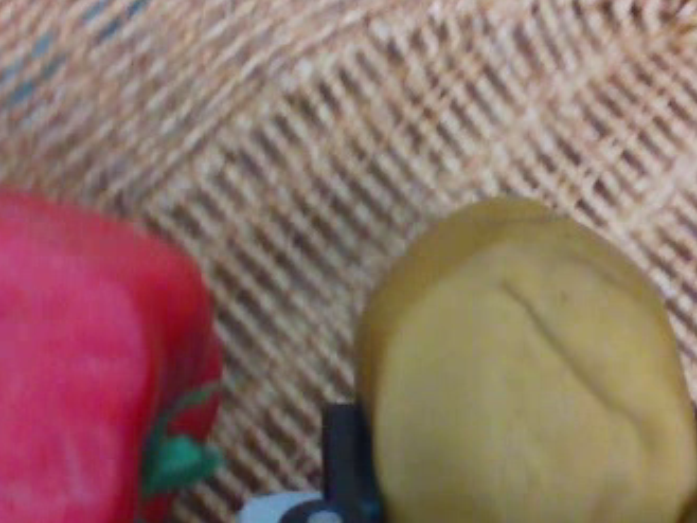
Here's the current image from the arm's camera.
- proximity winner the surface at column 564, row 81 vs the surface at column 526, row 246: The surface at column 526, row 246
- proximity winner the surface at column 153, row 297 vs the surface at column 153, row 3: The surface at column 153, row 297
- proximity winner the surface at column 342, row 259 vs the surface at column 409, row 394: The surface at column 409, row 394
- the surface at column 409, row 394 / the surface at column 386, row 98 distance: 12 centimetres
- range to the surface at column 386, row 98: 28 centimetres
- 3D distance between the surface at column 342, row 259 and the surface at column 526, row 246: 9 centimetres
